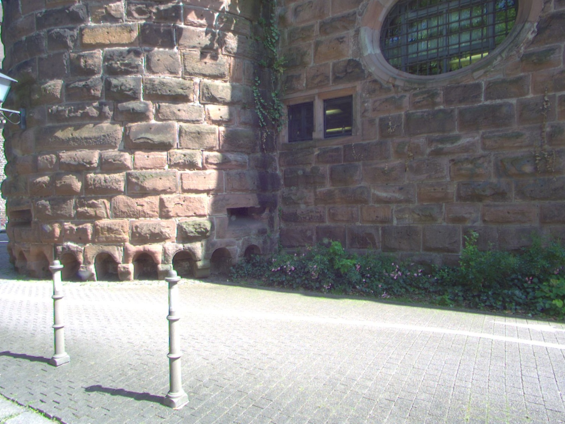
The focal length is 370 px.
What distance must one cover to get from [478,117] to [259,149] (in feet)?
13.1

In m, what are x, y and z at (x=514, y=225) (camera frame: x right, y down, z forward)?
(3.71, 0.22, 6.05)

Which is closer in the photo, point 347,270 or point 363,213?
point 347,270

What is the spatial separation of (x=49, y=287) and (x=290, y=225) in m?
4.67

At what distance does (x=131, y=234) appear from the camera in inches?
263

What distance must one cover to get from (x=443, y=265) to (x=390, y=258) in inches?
35.7

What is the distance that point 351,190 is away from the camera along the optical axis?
733 centimetres

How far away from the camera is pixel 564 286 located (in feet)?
16.0

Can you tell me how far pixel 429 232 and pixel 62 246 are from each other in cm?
674

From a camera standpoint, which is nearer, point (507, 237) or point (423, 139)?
point (507, 237)

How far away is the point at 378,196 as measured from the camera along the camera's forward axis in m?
7.06

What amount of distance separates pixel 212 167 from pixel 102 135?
2034 millimetres

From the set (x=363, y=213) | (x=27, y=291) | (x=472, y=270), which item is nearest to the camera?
(x=472, y=270)

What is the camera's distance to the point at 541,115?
19.2ft

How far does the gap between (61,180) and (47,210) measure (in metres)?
0.61

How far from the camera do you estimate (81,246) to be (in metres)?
6.70

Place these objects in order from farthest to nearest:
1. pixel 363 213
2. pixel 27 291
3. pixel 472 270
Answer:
pixel 363 213 > pixel 27 291 > pixel 472 270

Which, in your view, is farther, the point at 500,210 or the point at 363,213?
the point at 363,213

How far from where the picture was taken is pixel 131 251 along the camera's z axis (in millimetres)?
6642

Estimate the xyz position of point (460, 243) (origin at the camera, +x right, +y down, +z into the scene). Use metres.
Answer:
(3.06, 0.53, 6.43)

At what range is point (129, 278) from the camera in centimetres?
675

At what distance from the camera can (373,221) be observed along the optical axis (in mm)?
7130

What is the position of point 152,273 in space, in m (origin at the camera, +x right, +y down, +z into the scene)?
(-2.55, 1.15, 7.11)
